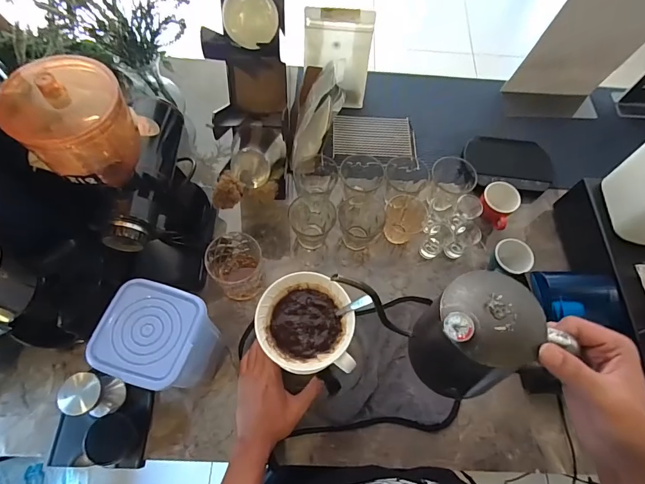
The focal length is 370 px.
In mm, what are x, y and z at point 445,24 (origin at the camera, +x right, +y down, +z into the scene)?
(793, -1399, 2402)

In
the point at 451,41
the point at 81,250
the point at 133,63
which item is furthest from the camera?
the point at 451,41

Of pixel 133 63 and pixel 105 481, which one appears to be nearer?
pixel 133 63

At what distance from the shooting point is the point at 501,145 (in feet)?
2.38

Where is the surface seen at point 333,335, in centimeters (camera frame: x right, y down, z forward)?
(1.3, 11.3, 44.1)

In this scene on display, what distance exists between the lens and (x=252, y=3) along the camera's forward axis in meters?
0.56

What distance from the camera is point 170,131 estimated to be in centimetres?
53.5

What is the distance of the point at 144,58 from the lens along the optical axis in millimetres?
634

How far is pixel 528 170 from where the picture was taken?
0.72 meters

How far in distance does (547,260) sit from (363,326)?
386mm

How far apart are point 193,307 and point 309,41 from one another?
55.9 cm

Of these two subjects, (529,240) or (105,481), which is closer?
(529,240)

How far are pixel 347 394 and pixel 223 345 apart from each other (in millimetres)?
210

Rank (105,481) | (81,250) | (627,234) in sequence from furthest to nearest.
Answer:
(105,481) → (627,234) → (81,250)

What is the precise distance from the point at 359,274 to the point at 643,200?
425mm

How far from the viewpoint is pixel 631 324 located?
0.53m

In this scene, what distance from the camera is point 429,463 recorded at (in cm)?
53.1

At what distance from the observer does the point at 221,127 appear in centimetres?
54.1

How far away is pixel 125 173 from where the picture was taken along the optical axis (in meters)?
0.45

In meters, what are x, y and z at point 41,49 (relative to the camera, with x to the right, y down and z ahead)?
(-0.440, -0.301, 0.587)

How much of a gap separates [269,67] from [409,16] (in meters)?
2.31

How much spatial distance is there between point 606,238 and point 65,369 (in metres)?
0.87

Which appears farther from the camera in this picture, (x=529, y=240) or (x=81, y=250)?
(x=529, y=240)
